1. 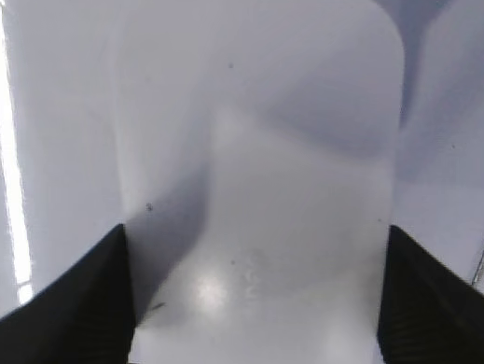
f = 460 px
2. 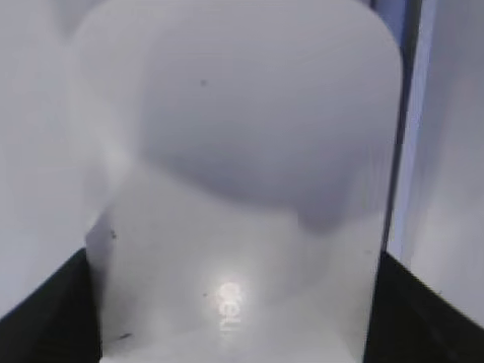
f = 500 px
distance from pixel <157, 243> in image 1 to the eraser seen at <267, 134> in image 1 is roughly 3.7 centimeters
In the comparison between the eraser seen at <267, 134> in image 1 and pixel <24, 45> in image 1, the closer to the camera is the eraser seen at <267, 134> in image 1.
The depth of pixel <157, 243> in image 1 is 11.0 centimeters.
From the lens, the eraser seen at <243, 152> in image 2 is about 10.3 centimeters away.
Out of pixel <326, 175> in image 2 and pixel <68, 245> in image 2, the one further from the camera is pixel <68, 245> in image 2.
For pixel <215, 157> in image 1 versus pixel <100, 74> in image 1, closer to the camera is pixel <215, 157> in image 1.
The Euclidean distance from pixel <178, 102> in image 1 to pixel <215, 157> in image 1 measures 1.4 centimeters.
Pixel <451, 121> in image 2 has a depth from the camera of 17.1 centimeters.
